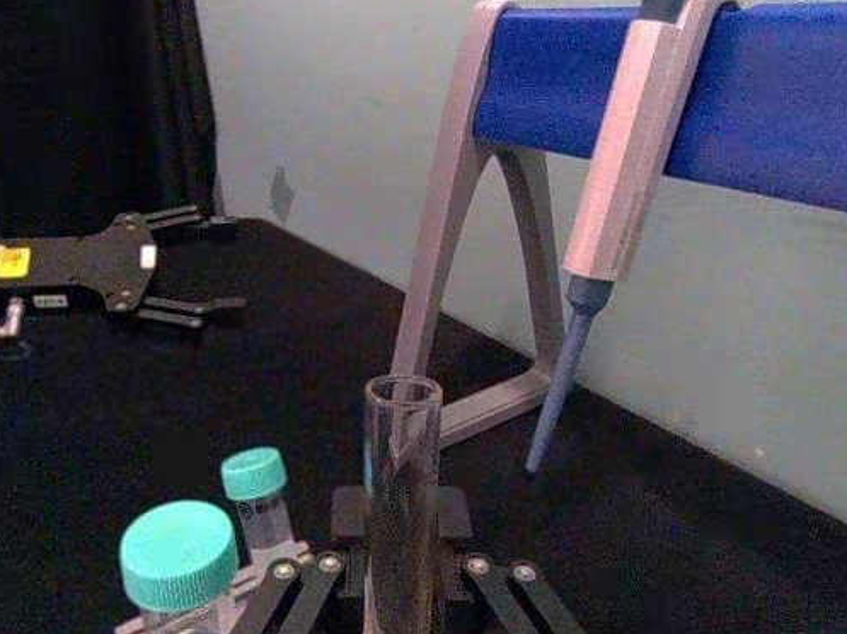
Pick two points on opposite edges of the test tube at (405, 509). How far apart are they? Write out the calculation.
Real span ≈ 1.4 cm
Edges: (369, 509), (434, 509)
Span in the image = 434 - 369 = 65 px
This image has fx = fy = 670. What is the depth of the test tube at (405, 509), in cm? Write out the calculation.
Depth = focal length · real span / span in the image = 670 · 1.4 / 65 = 14.4 cm
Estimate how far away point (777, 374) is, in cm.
38.8
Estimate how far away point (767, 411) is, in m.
0.399
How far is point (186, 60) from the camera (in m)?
0.961
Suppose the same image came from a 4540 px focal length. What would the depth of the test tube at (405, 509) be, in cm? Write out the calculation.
Depth = focal length · real span / span in the image = 4540 · 1.4 / 65 = 97.8 cm
